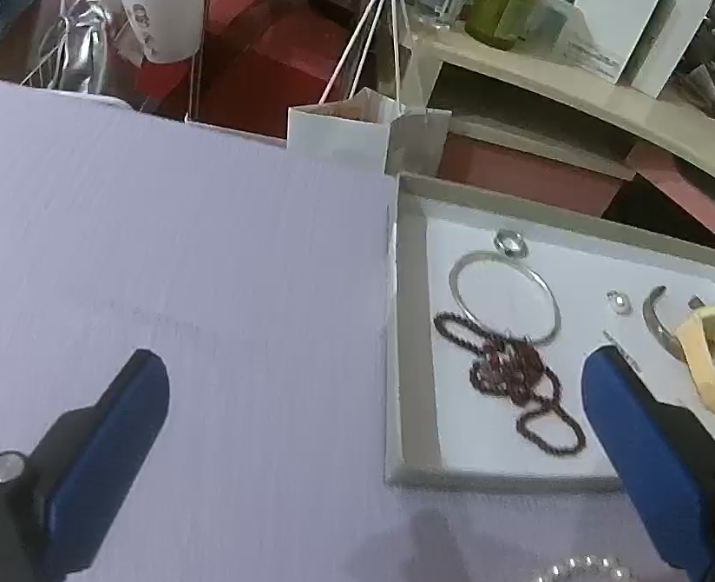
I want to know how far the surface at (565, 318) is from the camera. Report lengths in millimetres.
314
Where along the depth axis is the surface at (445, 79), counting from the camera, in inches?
26.5
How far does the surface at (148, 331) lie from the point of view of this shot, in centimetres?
24.2
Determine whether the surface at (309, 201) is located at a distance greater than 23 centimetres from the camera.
yes
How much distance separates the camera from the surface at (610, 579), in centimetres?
20.7
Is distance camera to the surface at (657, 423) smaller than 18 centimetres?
yes
